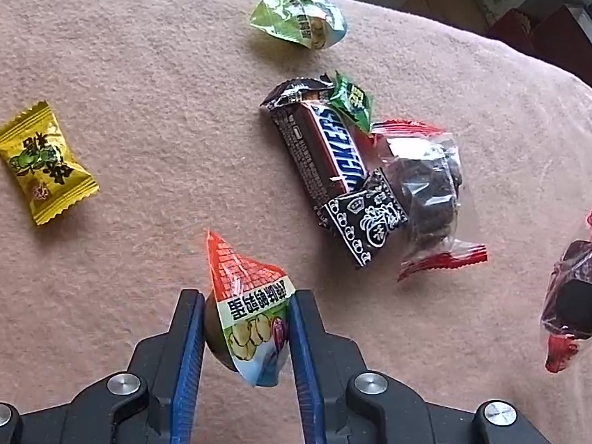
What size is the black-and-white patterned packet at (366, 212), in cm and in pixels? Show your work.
Real span: about 2.5 cm
Opposite edges: (353, 192), (386, 243)
Span in the image = sqrt((386 - 353)^2 + (243 - 192)^2) = 61 px
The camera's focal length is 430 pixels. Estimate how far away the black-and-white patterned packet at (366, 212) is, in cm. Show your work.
Distance from the camera = focal length * real span / span in the image = 430 * 2.5 / 61 = 17.6 cm
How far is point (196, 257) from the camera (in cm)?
16.5
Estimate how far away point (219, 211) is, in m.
0.175
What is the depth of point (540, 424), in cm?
18.5
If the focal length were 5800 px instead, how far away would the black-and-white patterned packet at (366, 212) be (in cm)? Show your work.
Distance from the camera = focal length * real span / span in the image = 5800 * 2.5 / 61 = 237.7 cm
